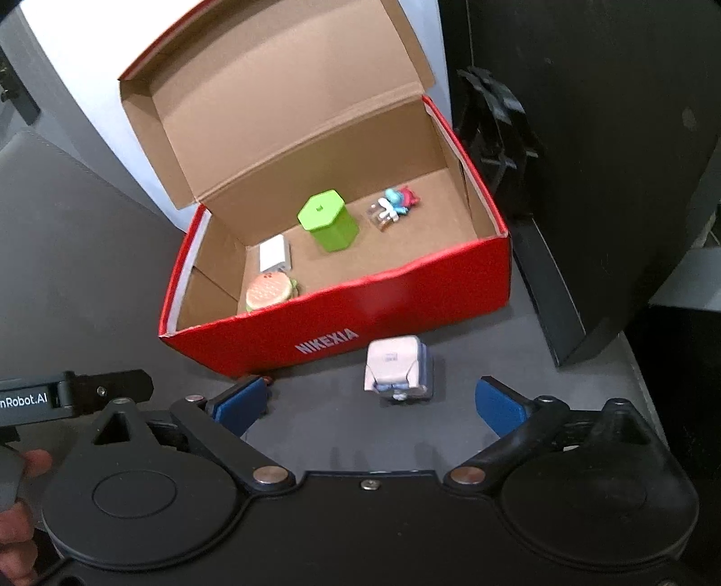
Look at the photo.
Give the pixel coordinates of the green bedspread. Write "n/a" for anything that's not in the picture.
n/a
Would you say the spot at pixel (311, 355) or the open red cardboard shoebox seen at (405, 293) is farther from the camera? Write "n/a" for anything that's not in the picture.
spot at pixel (311, 355)
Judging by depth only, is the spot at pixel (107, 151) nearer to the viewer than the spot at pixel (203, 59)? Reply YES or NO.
NO
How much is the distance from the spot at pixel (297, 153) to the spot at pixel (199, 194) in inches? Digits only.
5.5
